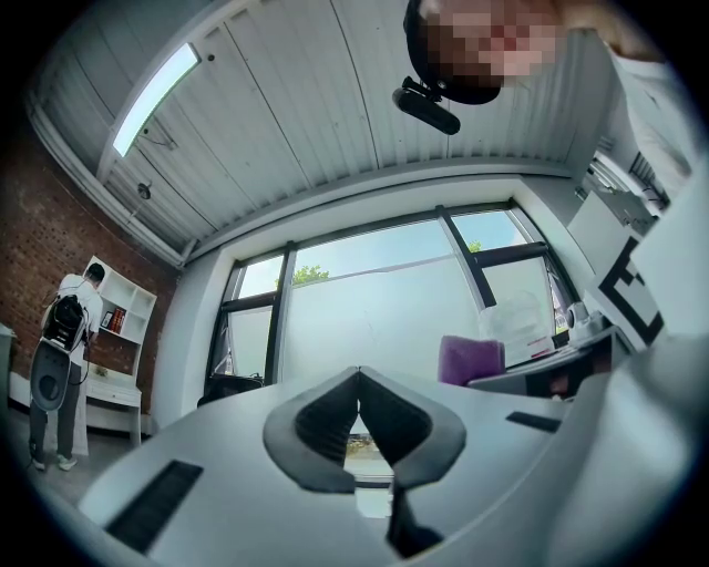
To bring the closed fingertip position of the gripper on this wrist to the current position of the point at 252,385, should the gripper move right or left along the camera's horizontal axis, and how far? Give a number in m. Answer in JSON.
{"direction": "left", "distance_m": 0.619}

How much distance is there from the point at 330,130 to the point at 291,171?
54.2cm

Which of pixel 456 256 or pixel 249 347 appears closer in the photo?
pixel 456 256

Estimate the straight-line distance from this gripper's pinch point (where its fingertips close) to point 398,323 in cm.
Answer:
115.1

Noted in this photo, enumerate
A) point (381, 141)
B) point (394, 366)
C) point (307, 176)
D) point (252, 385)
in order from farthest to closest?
point (307, 176), point (381, 141), point (394, 366), point (252, 385)

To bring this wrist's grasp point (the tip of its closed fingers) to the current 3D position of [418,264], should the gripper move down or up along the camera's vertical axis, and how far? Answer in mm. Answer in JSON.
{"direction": "up", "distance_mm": 229}

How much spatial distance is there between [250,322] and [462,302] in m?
2.03

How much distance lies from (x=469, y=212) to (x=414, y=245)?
2.485 feet

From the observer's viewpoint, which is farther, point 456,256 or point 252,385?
point 456,256

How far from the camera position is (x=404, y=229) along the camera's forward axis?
1593mm

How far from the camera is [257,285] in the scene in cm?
187.3

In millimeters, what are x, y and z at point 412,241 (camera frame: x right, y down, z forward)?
(543, -402, 1499)

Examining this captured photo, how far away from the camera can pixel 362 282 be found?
1.44m

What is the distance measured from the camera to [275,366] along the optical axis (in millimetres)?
1207

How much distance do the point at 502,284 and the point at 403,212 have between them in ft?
3.70

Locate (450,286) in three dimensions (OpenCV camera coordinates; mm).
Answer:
(749, 14, 1208)

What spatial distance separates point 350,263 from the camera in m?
1.57

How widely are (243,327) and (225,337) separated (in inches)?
11.15

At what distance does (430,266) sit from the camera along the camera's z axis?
133.3 cm

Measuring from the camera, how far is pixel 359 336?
1.23m

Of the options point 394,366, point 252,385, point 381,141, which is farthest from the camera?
point 381,141

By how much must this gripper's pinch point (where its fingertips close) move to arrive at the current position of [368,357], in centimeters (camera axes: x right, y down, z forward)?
(8.8, 47.0, 103.0)

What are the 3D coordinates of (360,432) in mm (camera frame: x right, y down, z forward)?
(38, 1001, 907)

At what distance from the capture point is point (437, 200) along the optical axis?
1464mm

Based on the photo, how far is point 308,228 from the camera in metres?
1.72

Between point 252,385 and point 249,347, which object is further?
point 249,347

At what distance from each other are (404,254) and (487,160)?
1.38m
